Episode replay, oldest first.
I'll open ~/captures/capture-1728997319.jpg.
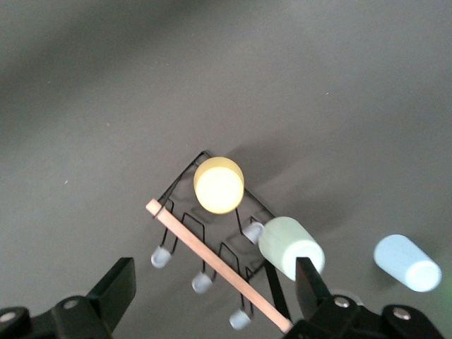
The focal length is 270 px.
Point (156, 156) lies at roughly 463 mm from the camera.
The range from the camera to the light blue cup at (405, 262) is 440 mm.
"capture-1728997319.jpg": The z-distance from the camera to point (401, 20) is 445 mm.
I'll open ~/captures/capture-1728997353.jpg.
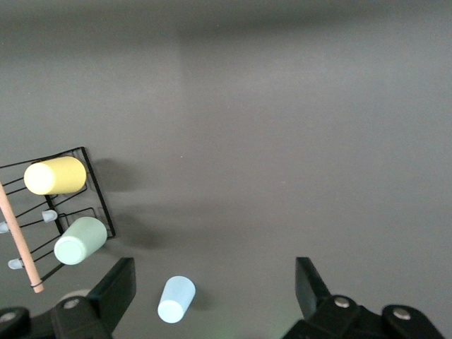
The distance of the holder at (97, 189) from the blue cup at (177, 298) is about 307 mm.
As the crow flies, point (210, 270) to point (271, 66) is 478 mm.
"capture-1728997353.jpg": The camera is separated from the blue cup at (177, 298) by 592 mm.
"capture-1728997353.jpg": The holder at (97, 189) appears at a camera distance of 631 mm.
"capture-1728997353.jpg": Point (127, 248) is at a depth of 656 mm.
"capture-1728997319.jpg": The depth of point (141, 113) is 450 mm.
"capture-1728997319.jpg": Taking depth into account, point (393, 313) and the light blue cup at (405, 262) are 427 mm apart.
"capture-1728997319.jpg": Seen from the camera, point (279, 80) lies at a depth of 452 mm.
